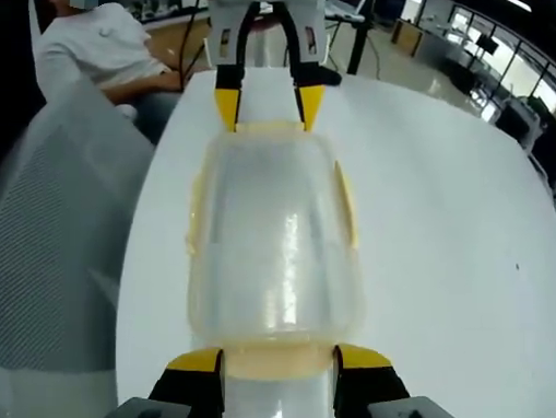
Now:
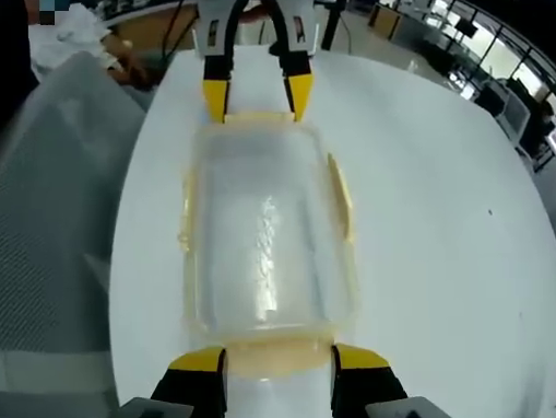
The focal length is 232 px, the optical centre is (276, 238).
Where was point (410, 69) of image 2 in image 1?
[431, 89]
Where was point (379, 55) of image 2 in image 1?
[403, 73]
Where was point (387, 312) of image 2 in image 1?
hidden
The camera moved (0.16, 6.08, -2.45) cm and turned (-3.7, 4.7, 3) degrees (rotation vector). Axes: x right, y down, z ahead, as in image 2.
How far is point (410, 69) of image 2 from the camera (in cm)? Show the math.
In image 1: (431, 89)
Lens distortion: too large to triangulate
Depth ≈ 221.8 cm
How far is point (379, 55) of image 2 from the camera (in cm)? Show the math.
In image 1: (403, 73)
Lens distortion: too large to triangulate
Depth ≈ 221.5 cm
